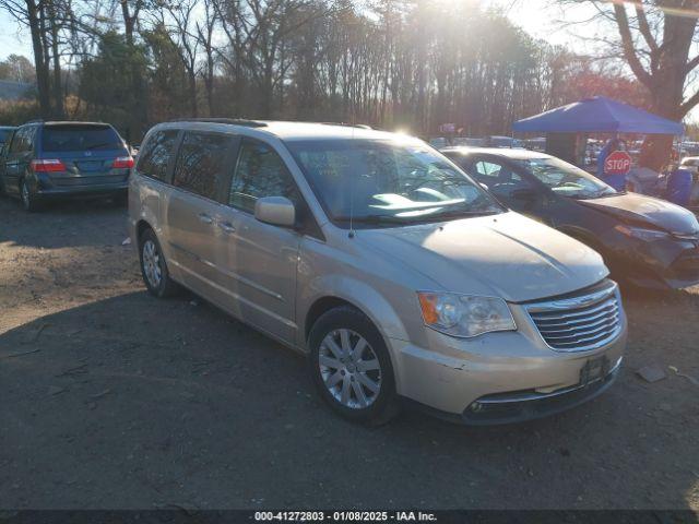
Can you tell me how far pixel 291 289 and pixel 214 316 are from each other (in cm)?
184

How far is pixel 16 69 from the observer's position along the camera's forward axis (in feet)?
235

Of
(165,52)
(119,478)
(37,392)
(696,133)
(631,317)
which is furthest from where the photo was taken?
(696,133)

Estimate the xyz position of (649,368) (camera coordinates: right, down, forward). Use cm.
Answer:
(228, 81, 432)

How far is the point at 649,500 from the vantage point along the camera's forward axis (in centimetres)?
287

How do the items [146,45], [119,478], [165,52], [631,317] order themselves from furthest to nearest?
[165,52] > [146,45] > [631,317] > [119,478]

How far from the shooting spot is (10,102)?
38.5m

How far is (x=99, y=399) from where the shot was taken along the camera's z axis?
3.77 metres

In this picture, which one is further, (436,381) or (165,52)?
(165,52)

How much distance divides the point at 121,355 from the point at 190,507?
6.79 feet

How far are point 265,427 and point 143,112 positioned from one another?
111 feet

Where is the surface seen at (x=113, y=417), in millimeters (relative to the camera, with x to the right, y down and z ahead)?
(-1469, 967, 3527)

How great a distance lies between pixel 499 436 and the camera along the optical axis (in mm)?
3393

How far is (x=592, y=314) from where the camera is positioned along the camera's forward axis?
128 inches

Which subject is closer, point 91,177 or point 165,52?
point 91,177

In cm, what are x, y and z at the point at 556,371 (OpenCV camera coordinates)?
(110, 58, 301)

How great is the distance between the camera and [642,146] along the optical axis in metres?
16.9

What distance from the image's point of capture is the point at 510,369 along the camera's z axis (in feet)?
9.59

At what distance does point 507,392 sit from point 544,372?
0.72 ft

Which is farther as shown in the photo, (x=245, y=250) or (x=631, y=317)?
(x=631, y=317)

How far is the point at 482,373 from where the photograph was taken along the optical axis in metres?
2.90

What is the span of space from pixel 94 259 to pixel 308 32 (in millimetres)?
33658

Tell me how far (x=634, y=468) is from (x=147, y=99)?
3632 centimetres
